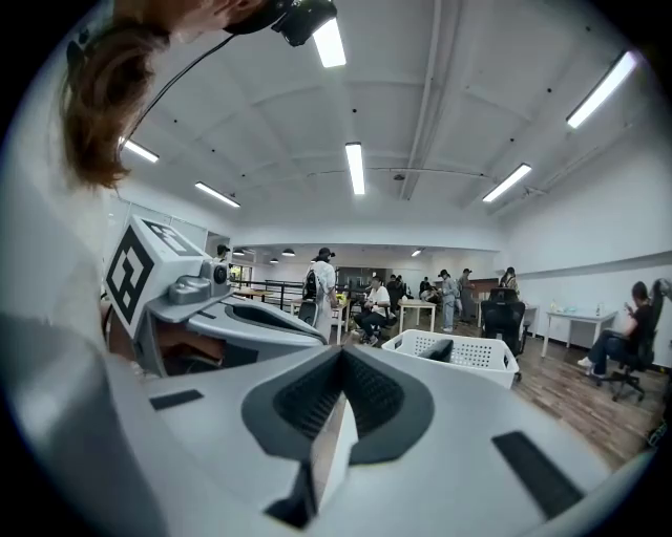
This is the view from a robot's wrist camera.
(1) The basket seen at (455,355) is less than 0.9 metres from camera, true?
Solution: yep
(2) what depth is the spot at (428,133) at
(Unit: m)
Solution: 1.90 metres from the camera.
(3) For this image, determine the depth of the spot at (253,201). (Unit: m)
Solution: The depth is 4.46 metres.
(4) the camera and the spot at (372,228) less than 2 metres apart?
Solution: nope
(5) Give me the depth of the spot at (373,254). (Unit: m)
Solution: Its depth is about 5.21 metres.
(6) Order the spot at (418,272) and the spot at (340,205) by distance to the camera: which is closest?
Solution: The spot at (340,205), I think.
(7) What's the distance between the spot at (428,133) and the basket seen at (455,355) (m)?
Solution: Around 3.02 metres.
